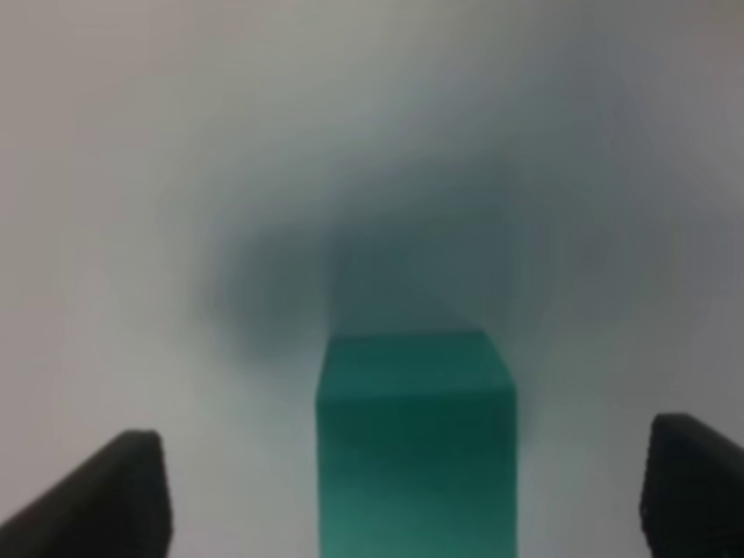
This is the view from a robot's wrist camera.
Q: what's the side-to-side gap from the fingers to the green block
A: 0.6 centimetres to the right.
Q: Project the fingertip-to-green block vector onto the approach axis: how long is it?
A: ~1.2 centimetres.
